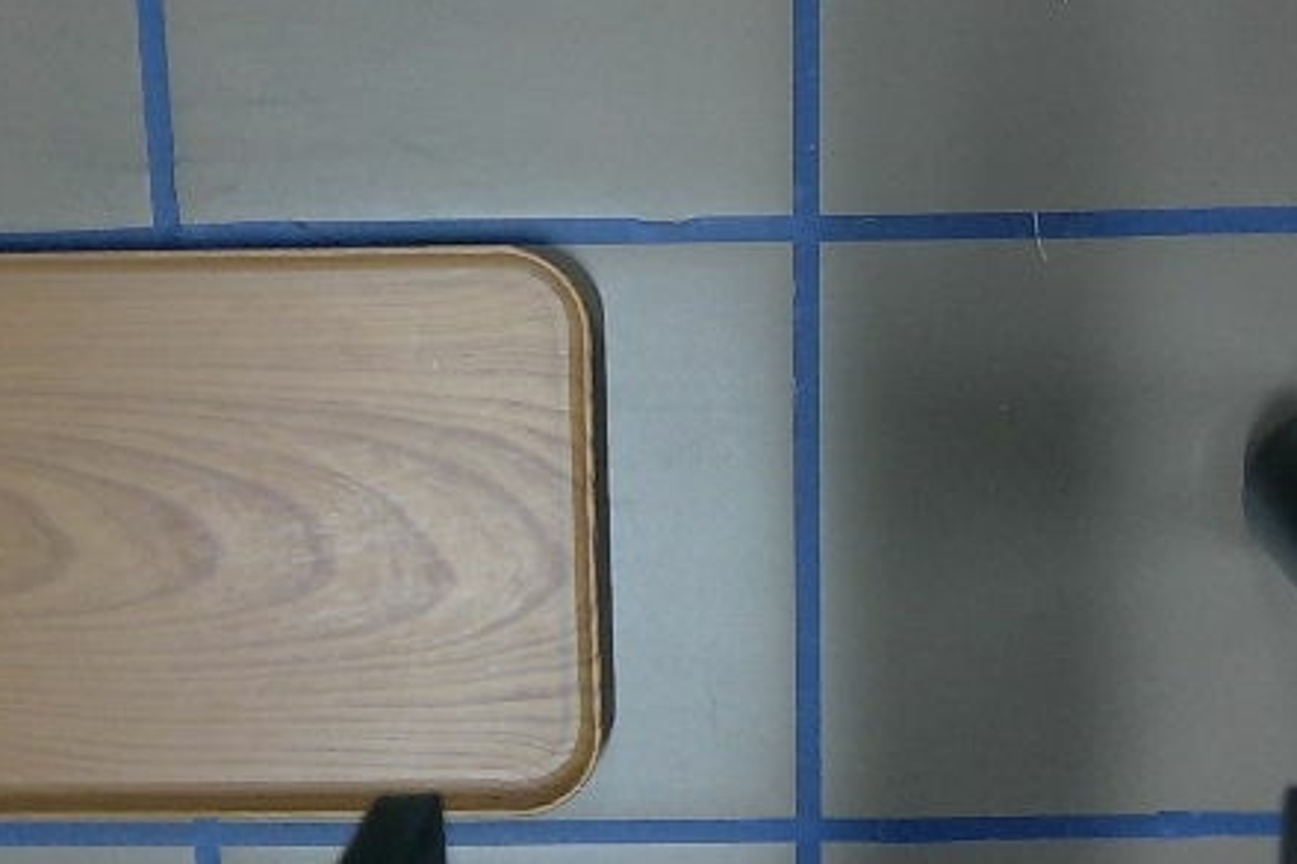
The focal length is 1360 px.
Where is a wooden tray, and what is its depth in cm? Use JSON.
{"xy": [181, 532], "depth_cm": 53.3}
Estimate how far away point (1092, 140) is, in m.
0.513
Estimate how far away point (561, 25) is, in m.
0.510
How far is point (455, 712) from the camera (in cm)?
54.2
